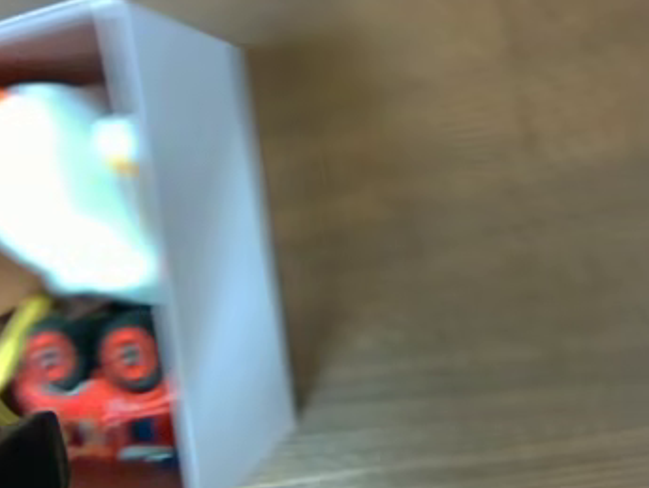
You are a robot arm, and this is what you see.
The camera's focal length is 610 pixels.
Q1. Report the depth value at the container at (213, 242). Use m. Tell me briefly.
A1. Approximately 0.250 meters.

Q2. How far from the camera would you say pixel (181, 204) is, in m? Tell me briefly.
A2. It's roughly 0.231 meters from the lens.

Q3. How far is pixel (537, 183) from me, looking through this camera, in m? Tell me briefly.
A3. Close to 0.260 meters.

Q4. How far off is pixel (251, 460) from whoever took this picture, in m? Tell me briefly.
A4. Around 0.260 meters.

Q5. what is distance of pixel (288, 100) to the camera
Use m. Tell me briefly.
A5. Estimated at 0.298 meters.

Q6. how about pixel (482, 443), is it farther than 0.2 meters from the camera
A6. Yes

